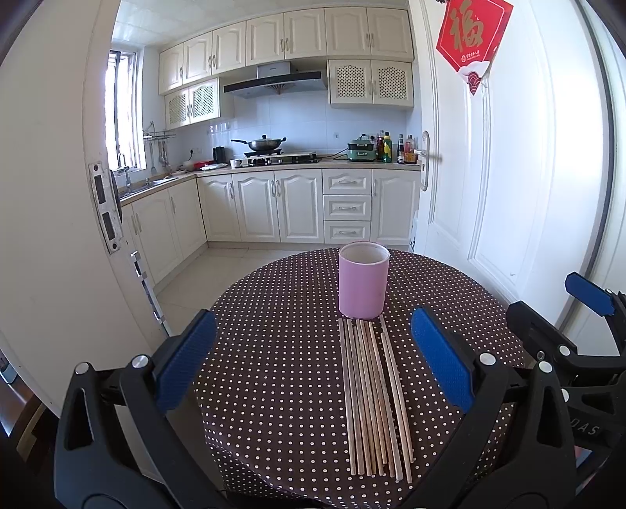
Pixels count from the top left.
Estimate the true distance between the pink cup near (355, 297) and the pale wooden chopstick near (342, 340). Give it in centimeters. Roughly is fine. 7
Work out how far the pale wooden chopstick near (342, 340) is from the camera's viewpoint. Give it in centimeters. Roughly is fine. 34
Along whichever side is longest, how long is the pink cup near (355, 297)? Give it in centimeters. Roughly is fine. 13
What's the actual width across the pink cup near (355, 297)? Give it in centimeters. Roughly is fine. 8
